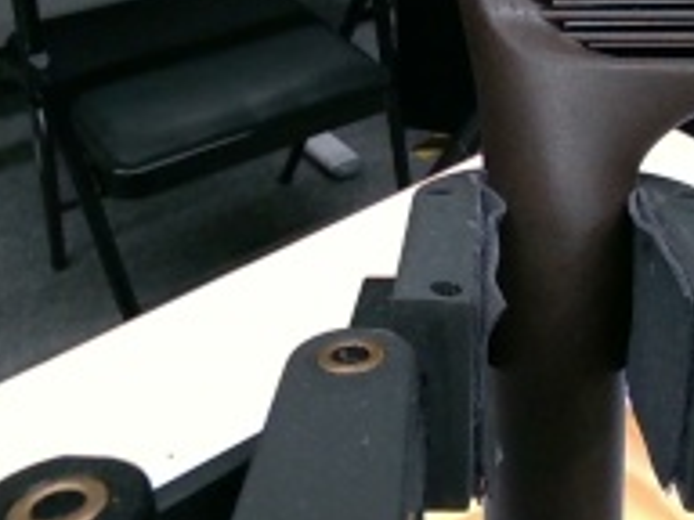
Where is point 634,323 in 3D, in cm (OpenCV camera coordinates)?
(3.7, 0.8, 9.7)

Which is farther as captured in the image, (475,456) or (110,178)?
(110,178)

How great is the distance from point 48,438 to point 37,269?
1132 mm

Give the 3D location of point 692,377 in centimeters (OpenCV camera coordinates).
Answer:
(3.6, 1.2, 7.6)

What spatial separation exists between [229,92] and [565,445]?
36.94 inches

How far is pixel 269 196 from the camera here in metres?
1.53

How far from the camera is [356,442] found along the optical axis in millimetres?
64

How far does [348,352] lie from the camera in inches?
3.04

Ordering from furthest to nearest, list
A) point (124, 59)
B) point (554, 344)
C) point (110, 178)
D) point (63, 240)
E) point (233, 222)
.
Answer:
point (233, 222) → point (63, 240) → point (124, 59) → point (110, 178) → point (554, 344)

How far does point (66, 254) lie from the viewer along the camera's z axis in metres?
1.45

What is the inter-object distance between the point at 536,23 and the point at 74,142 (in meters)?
0.92

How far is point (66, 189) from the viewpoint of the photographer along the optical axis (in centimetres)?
138.6

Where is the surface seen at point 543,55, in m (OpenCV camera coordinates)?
(0.025, -0.026, 0.096)

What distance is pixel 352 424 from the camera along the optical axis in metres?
0.07

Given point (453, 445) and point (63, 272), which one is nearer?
point (453, 445)

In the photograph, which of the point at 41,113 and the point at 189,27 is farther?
the point at 189,27

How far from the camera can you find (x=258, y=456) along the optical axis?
6.4 centimetres

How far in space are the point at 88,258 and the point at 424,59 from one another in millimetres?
671

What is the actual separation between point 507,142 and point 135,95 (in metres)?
0.95

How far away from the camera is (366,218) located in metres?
0.47

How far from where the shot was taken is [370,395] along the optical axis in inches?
2.74

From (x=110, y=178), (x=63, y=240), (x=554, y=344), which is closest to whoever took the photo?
(x=554, y=344)

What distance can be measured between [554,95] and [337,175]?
4.754 feet
